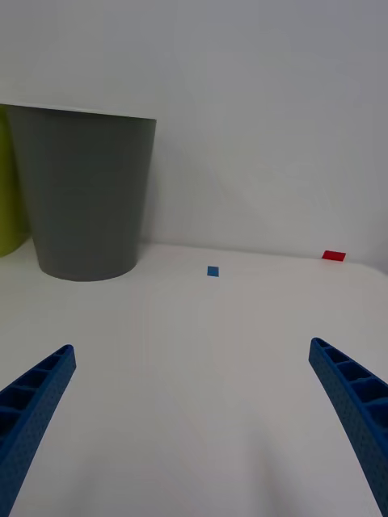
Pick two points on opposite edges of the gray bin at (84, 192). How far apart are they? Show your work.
Physical size ≈ 16.4 cm
Edge pixels: (23, 191), (143, 202)
Apparent size = √((143 - 23)² + (202 - 191)²) = 121 px
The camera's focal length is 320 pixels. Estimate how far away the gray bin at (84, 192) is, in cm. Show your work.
Distance from the camera = focal length × physical size / apparent size = 320 × 16.4 / 121 = 43.4 cm
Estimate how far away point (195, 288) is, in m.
0.47
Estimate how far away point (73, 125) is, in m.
0.36
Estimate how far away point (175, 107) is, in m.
0.53
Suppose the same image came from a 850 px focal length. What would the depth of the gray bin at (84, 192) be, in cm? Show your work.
Distance from the camera = focal length × physical size / apparent size = 850 × 16.4 / 121 = 115.2 cm
